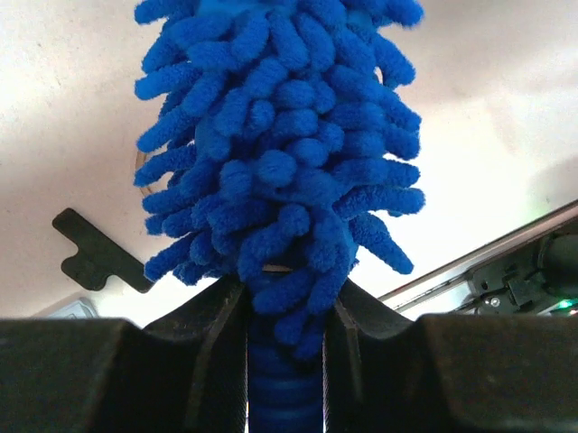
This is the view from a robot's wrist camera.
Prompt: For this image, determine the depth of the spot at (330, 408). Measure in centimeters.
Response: 9.7 centimeters

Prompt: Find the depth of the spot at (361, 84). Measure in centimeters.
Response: 10.1 centimeters

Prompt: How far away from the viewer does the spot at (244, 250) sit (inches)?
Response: 4.1 inches

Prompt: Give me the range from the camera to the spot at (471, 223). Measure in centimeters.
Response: 36.7 centimeters

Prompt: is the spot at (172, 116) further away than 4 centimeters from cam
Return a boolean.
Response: true

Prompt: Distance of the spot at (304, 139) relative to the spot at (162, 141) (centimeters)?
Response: 4.7 centimeters

